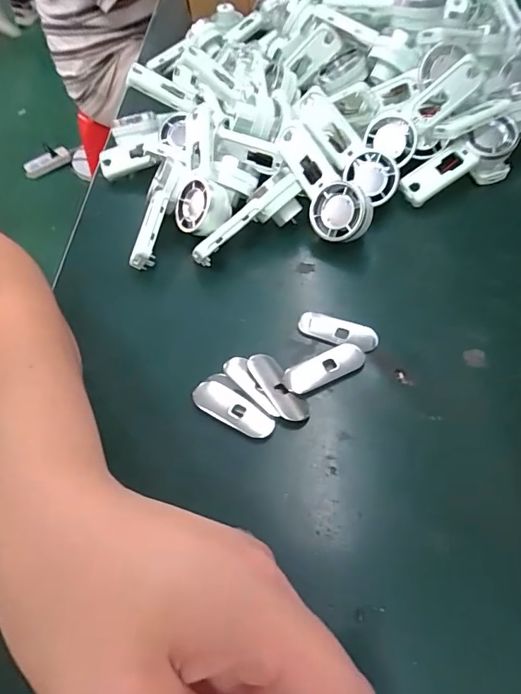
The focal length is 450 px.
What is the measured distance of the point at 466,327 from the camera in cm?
27.5

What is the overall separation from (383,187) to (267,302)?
12.2 centimetres

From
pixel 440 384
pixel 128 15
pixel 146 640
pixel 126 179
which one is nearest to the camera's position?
pixel 146 640

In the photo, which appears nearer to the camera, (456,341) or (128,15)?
(456,341)

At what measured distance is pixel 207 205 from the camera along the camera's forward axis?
318 mm

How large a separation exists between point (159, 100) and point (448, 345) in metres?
0.311

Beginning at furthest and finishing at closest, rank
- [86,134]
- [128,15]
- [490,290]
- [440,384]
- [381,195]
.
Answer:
1. [86,134]
2. [128,15]
3. [381,195]
4. [490,290]
5. [440,384]

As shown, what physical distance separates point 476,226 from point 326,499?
0.231 m

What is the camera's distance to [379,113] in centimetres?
33.4

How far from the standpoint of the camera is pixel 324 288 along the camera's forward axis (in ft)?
1.003

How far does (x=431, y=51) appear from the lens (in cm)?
32.6

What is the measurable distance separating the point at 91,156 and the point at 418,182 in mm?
956

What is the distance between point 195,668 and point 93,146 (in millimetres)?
1117

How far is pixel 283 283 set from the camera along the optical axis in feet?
1.020

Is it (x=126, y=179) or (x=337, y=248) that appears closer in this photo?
(x=337, y=248)

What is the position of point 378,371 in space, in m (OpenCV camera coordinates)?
(0.069, 0.014, 0.263)

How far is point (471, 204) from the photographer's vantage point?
33.9 centimetres

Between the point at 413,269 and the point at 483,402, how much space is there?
0.350ft

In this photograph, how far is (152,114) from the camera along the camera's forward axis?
391mm

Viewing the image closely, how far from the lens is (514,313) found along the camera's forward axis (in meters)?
0.277

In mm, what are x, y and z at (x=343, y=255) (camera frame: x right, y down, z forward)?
(60, -67, 325)

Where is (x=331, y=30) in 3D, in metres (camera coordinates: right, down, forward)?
(0.058, -0.258, 0.364)
